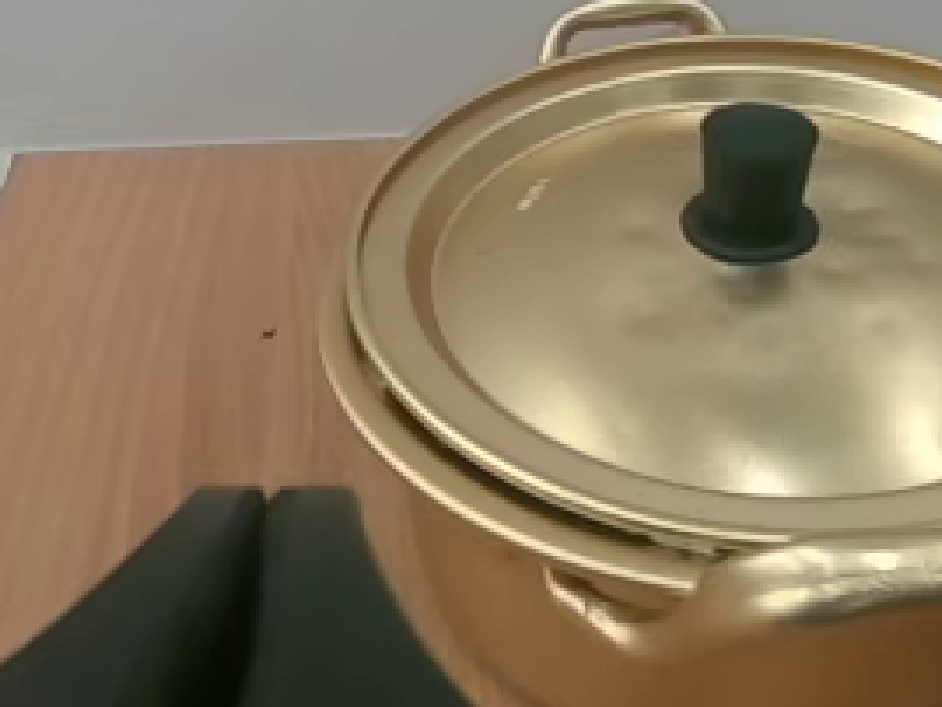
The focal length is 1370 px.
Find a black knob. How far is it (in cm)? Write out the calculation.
Pixel: (747, 218)
Edges: (751, 103), (751, 264)
Apparent span = 264 − 103 = 161 px
Real span ≈ 3.2 cm
Depth = focal length × real span / apparent span = 1370 × 3.2 / 161 = 27.2 cm
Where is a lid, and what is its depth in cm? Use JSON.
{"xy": [730, 288], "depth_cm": 26.4}
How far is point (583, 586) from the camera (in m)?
0.23
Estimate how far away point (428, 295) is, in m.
0.28
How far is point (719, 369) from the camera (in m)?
0.25
